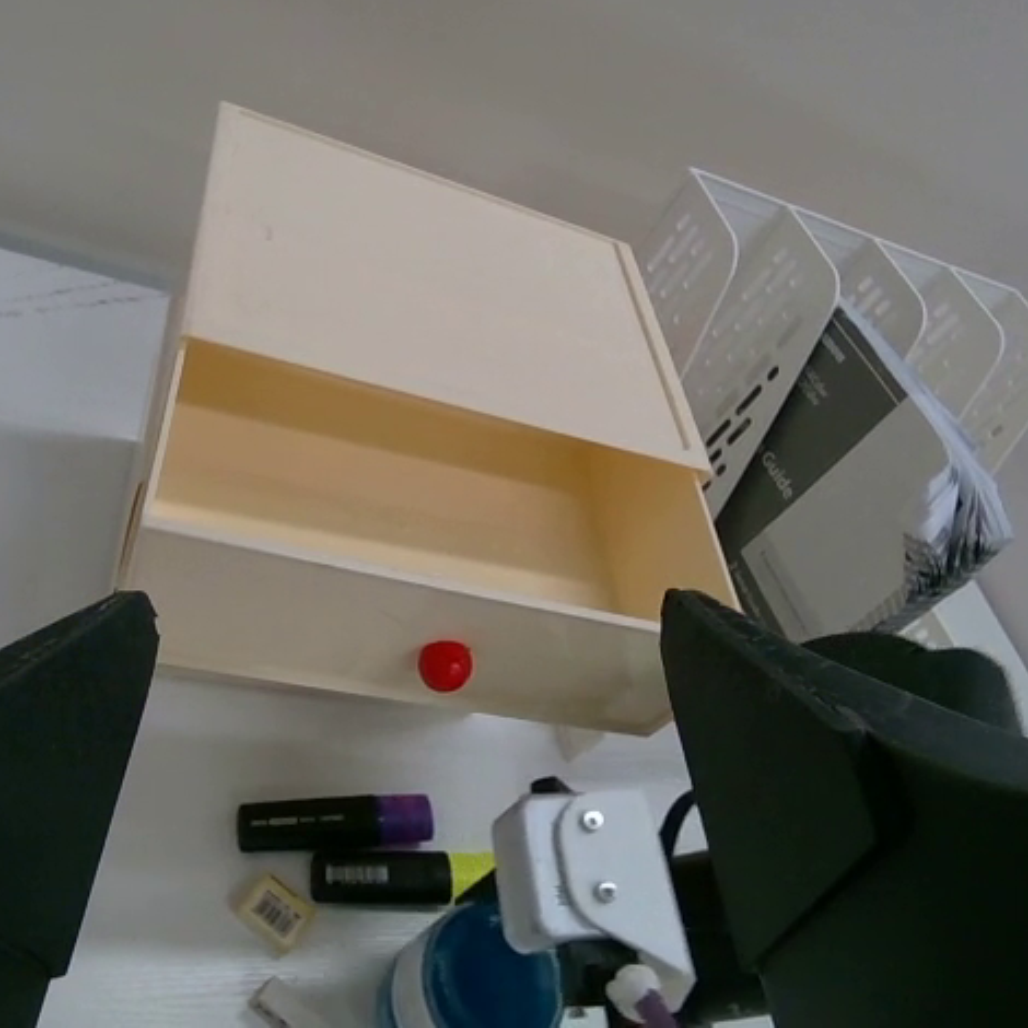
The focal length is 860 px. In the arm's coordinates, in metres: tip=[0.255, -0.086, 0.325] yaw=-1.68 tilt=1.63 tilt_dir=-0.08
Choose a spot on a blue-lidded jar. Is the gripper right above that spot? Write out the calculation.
Blue-lidded jar: at (460, 978)
Where the gripper would land: (129, 1013)
Gap right in the image: about 0.114 m
Gap up in the image: about 0.004 m
Image right, in the arm's axes = (cos(yaw), sin(yaw)) = (cos(-1.68), sin(-1.68)) = (-0.109, -0.994)
Image up, in the arm's axes = (-sin(yaw), cos(yaw)) = (0.994, -0.109)
Move = gap right * image right + gap up * image up = 0.114 * (-0.109, -0.994) + 0.004 * (0.994, -0.109) = (-0.008, -0.114) m
Target = tip + move = (0.255, -0.086) + (-0.008, -0.114) = (0.247, -0.200) m
Distance to move = sqrt((-0.008)^2 + (-0.114)^2) = 0.114 m
Lined up (within 0.02 m)? 0.114 >= 0.02, so no
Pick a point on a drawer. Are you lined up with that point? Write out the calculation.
Drawer: at (425, 431)
Where the gripper would land: (129, 1013)
Gap right in the image: about 0.064 m
Gap up in the image: about 0.224 m
Image right, in the arm's axes = (cos(yaw), sin(yaw)) = (cos(-1.68), sin(-1.68)) = (-0.109, -0.994)
Image up, in the arm's axes = (-sin(yaw), cos(yaw)) = (0.994, -0.109)
Move = gap right * image right + gap up * image up = 0.064 * (-0.109, -0.994) + 0.224 * (0.994, -0.109) = (0.216, -0.088) m
Target = tip + move = (0.255, -0.086) + (0.216, -0.088) = (0.471, -0.174) m
Distance to move = sqrt(0.216^2 + (-0.088)^2) = 0.233 m
Lined up (within 0.02 m)? 0.233 >= 0.02, so no
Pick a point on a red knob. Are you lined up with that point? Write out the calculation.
Red knob: at (445, 661)
Where the gripper would land: (129, 1013)
Gap right in the image: about 0.059 m
Gap up in the image: about 0.072 m
Image right, in the arm's axes = (cos(yaw), sin(yaw)) = (cos(-1.68), sin(-1.68)) = (-0.109, -0.994)
Image up, in the arm's axes = (-sin(yaw), cos(yaw)) = (0.994, -0.109)
Move = gap right * image right + gap up * image up = 0.059 * (-0.109, -0.994) + 0.072 * (0.994, -0.109) = (0.065, -0.066) m
Target = tip + move = (0.255, -0.086) + (0.065, -0.066) = (0.320, -0.152) m
Distance to move = sqrt(0.065^2 + (-0.066)^2) = 0.093 m
Lined up (within 0.02 m)? 0.093 >= 0.02, so no
